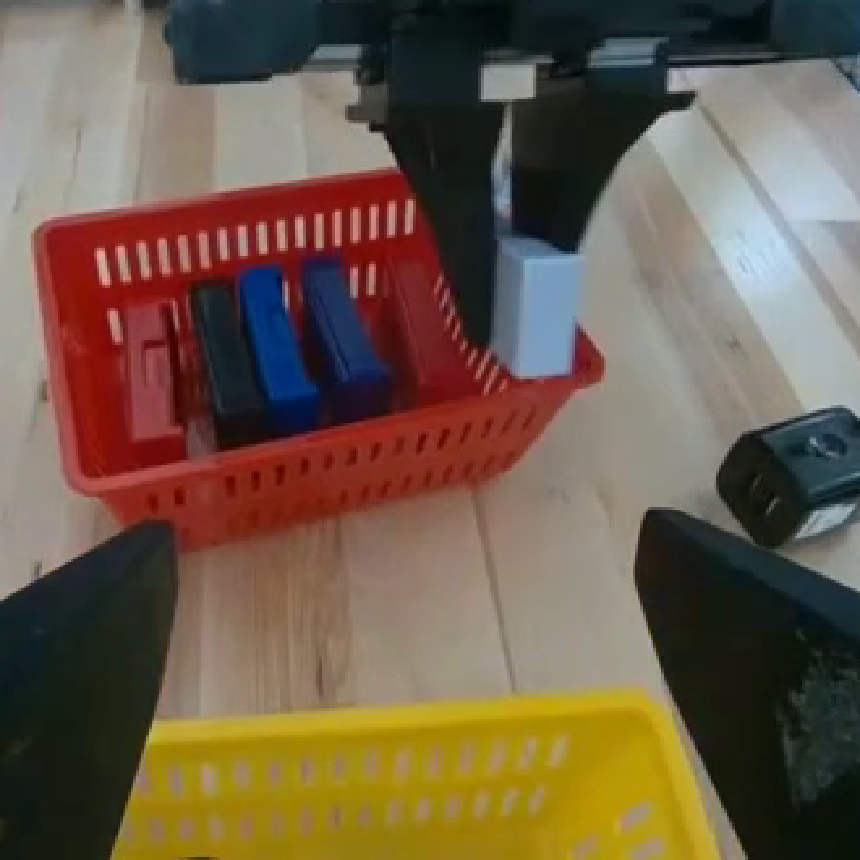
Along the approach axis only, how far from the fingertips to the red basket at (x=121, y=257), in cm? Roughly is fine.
Something like 19 cm.

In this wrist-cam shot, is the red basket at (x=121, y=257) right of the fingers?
no

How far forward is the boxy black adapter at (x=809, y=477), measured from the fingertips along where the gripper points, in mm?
Something like 134 mm.

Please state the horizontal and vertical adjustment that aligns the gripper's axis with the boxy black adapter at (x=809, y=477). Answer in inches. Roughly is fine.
It's 5 in right and 2 in down in the gripper's frame.

